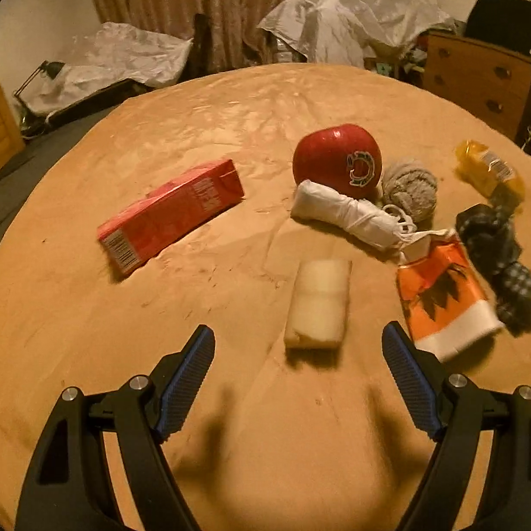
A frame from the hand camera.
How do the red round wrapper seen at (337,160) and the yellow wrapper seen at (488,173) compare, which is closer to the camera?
the red round wrapper
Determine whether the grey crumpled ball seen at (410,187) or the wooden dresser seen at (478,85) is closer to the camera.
the grey crumpled ball
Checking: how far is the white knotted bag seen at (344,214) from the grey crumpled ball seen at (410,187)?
approximately 2.5 inches
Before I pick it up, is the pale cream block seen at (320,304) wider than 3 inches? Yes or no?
no
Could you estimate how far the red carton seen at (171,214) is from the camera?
approximately 7.7 inches
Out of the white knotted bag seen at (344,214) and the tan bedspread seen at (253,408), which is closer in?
the tan bedspread
